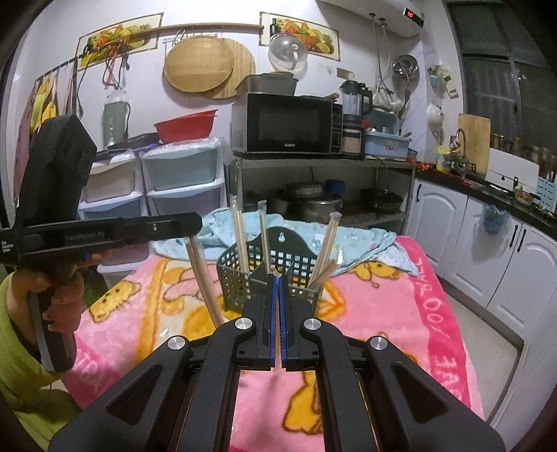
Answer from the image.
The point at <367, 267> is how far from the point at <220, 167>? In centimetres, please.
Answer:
69.6 centimetres
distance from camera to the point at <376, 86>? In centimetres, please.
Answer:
125.6 centimetres
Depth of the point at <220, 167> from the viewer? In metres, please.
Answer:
0.869 metres
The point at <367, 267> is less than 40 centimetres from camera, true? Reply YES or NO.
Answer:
NO
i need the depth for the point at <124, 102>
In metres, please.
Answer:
0.756 metres
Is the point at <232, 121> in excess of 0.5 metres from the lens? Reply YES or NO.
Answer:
YES
